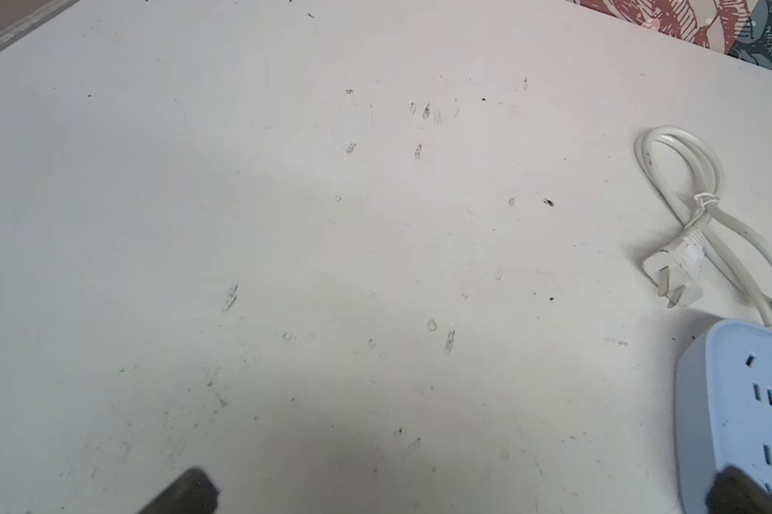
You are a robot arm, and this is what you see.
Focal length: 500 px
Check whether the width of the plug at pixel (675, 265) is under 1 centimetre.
nope

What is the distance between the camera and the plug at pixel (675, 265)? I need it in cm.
27.3 centimetres

